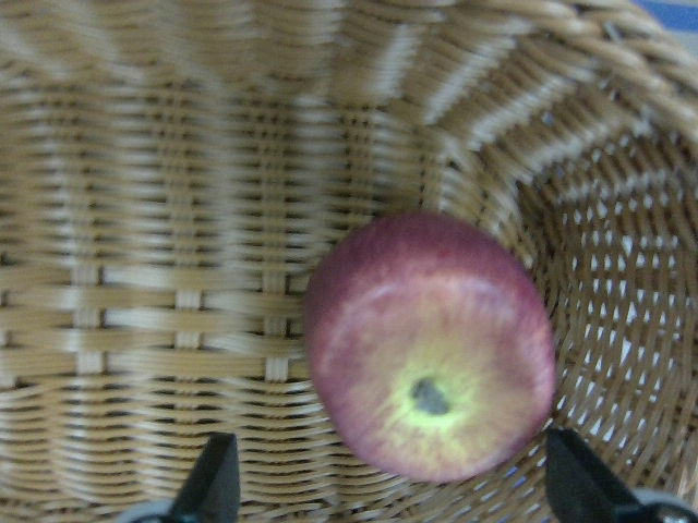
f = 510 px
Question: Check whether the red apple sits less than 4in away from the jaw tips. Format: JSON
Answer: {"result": true}

